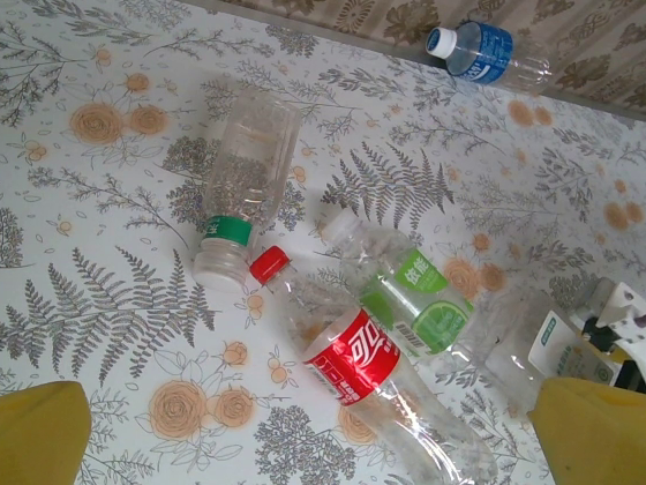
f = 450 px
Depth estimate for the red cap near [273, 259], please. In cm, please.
Around 34.1 centimetres.
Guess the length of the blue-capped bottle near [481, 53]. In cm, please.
Around 15.8 centimetres.
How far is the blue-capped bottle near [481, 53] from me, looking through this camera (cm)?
Around 50.3 centimetres.
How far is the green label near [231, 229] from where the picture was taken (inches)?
Around 13.1 inches.
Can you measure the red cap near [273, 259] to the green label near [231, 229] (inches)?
Around 1.5 inches.
